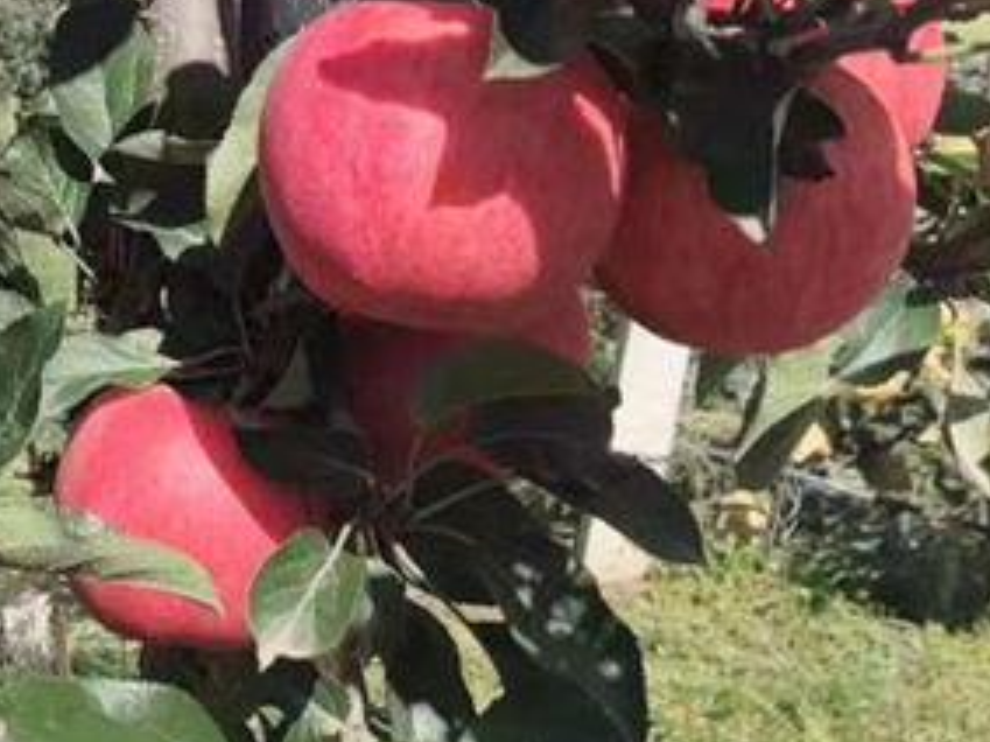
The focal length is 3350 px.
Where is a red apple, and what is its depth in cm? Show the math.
Location: (435, 169)
Edges: (267, 106), (606, 236)
Apparent size = √((606 − 267)² + (236 − 106)²) = 363 px
Real size ≈ 7.8 cm
Depth = focal length × real size ÷ apparent size = 3350 × 7.8 ÷ 363 = 72.0 cm
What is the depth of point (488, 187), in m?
0.71
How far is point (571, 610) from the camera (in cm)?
84.7
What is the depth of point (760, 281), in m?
0.72
